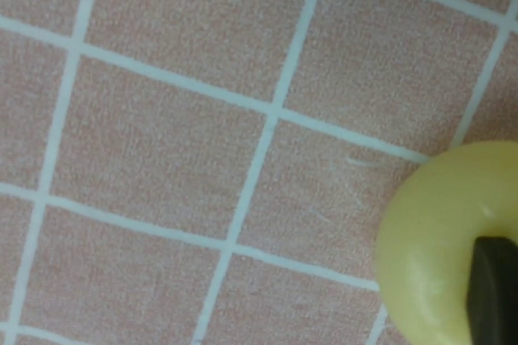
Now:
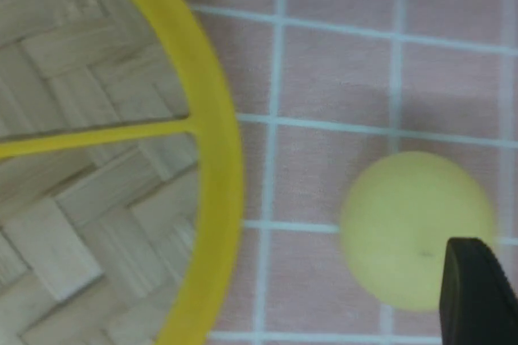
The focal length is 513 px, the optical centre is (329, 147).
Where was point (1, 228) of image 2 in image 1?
out of view
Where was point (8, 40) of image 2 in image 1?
out of view
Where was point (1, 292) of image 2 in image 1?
out of view
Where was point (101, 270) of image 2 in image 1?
out of view
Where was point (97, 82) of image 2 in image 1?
out of view
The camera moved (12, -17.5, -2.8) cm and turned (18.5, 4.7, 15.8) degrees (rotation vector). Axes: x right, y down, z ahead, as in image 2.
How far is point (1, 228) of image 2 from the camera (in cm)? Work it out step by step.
Same point in image 1: out of view, so can't triangulate
Depth by eye ≈ 14.9 cm
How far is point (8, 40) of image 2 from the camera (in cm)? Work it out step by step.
Same point in image 1: out of view, so can't triangulate
Depth by eye ≈ 15.8 cm
